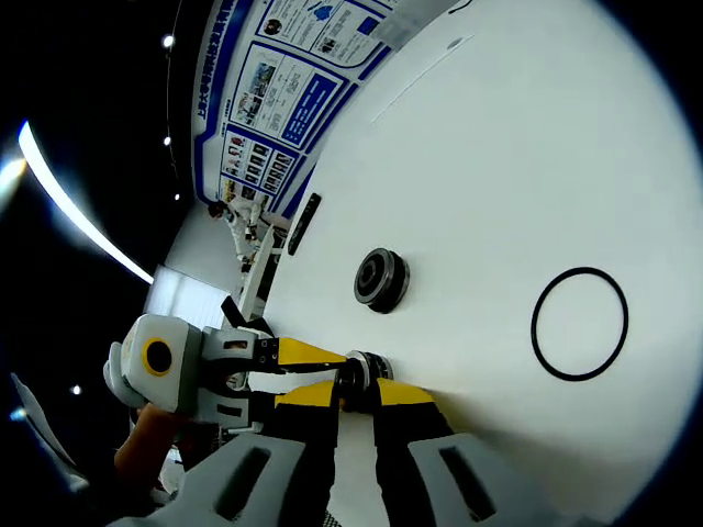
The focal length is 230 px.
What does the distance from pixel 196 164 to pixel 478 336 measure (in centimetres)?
394.7

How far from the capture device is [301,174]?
277.7cm

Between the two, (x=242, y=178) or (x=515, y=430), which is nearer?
(x=515, y=430)

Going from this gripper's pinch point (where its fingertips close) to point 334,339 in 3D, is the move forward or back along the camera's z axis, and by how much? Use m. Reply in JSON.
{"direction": "forward", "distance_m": 0.087}

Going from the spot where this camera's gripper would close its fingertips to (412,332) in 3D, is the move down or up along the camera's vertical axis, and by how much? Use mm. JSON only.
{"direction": "up", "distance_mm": 26}

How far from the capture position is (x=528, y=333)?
72mm

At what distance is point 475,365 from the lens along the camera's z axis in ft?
0.292

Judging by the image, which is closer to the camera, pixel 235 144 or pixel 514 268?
pixel 514 268

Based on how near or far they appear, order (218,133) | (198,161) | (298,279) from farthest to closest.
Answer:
(198,161) > (218,133) > (298,279)

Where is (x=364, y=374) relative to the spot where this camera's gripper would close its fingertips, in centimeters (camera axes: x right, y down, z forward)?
(0.1, -0.1, 0.2)

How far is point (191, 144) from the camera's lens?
7.491 feet

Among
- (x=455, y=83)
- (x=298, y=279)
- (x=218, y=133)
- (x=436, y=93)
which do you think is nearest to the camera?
(x=455, y=83)

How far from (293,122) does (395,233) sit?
253.1 centimetres

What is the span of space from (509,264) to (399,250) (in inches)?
3.63

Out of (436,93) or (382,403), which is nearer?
(382,403)

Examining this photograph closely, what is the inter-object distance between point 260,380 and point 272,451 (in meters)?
0.453

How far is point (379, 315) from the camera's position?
0.167 metres

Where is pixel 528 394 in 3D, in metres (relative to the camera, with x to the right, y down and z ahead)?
(0.066, 0.047, 0.061)

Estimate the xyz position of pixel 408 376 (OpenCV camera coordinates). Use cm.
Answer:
(3.0, 5.9, 12.1)

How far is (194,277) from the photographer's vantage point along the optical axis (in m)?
3.362

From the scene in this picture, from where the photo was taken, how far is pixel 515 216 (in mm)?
94

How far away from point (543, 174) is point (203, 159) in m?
3.755

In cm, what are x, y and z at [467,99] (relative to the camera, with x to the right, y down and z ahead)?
(10.6, -16.4, 15.6)

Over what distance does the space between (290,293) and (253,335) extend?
0.908 ft

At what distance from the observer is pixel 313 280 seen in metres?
0.332

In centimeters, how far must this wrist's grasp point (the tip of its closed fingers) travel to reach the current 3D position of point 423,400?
4.9

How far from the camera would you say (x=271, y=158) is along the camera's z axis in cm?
255.3
